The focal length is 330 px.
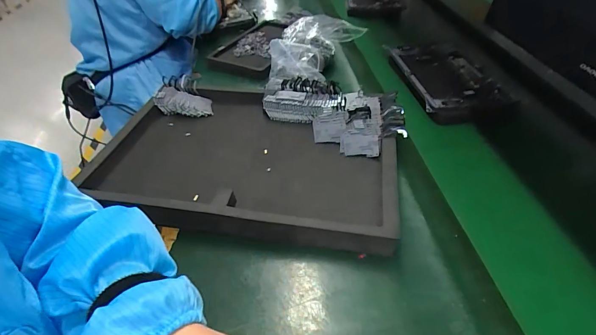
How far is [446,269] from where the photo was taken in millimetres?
370

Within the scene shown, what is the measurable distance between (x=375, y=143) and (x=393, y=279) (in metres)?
0.198

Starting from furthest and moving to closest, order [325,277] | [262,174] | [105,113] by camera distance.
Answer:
[105,113] > [262,174] > [325,277]

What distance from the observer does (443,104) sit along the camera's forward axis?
1.926 feet

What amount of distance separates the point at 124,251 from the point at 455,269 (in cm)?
34.1

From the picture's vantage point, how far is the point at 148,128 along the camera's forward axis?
0.553m

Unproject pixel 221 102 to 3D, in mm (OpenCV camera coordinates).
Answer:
(-144, -121, 607)

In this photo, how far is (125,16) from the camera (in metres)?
0.780

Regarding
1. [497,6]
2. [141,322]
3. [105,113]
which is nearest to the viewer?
[141,322]

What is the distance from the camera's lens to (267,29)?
0.885 m

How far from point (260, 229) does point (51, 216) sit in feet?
0.659

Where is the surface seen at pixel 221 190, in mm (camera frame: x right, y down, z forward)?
(-99, 29, 420)

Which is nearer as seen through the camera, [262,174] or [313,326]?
[313,326]

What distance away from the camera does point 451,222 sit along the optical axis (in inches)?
15.96

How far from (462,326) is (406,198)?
0.547 feet

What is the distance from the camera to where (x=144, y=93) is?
87.2 cm

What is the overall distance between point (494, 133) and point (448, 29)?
1.051 feet

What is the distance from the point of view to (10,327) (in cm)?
21.8

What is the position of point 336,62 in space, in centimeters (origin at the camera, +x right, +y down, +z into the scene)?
(8.8, -24.2, 74.9)

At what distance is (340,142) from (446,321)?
10.59 inches

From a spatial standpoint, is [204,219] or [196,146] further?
[196,146]

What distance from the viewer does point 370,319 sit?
1.101 ft

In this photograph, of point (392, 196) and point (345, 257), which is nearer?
point (345, 257)
